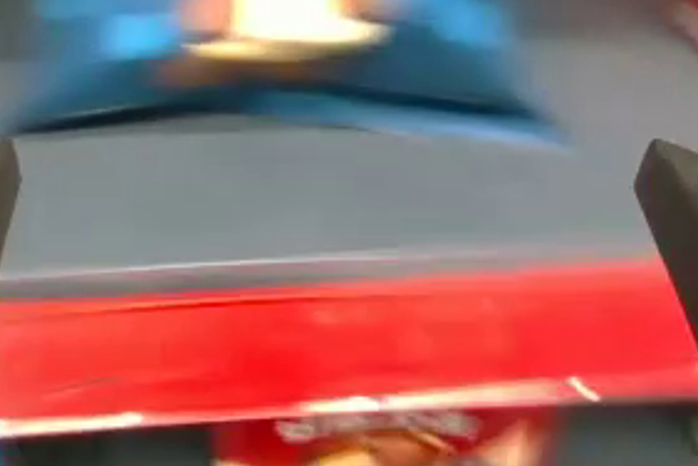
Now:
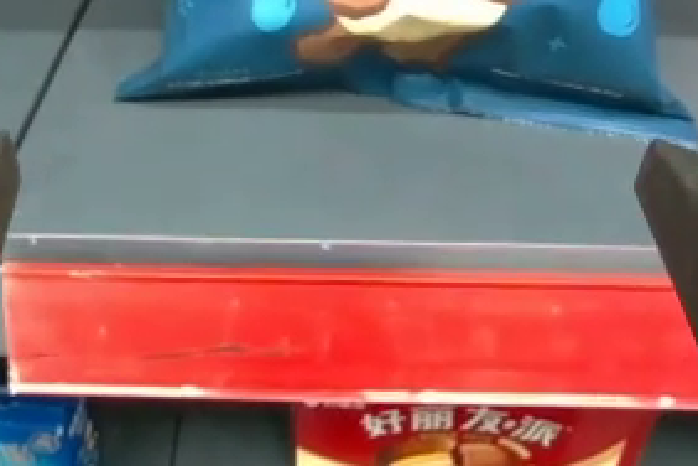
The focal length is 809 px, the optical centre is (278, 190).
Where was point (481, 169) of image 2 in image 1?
[355, 180]
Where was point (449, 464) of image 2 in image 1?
[368, 461]
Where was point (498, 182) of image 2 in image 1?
[371, 191]
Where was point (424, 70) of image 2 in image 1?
[295, 88]
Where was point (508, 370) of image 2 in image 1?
[389, 372]
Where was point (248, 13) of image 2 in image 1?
[117, 43]
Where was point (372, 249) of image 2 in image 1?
[251, 266]
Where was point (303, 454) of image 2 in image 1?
out of view
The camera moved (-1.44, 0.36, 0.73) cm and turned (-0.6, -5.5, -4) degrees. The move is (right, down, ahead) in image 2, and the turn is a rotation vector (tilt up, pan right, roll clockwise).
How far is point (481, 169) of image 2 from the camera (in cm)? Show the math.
In image 1: (355, 180)
Lens distortion: small
Corrected for the turn = (355, 180) rotated by (0.6, 5.5, 4) degrees = (435, 180)
Parallax in x = 435 - 481 = -46 px
Pixels from centre = 435 - 278 = 157 px
Depth = (focal length × move right - pixels from centre × move ahead) / parallax = (809 × (-1.44) - 157 × 0.73) / (-46) = (-1164.96 - 114.61) / (-46) = -1279.57 / (-46) = 27.8 cm
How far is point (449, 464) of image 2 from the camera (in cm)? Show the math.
In image 1: (368, 461)
Lens distortion: small
Corrected for the turn = (368, 461) rotated by (0.6, 5.5, 4) degrees = (428, 464)
Parallax in x = 428 - 449 = -21 px
Pixels from centre = 428 - 278 = 150 px
Depth = (focal length × move right - pixels from centre × move ahead) / parallax = (809 × (-1.44) - 150 × 0.73) / (-21) = (-1164.96 - 109.5) / (-21) = -1274.46 / (-21) = 60.7 cm
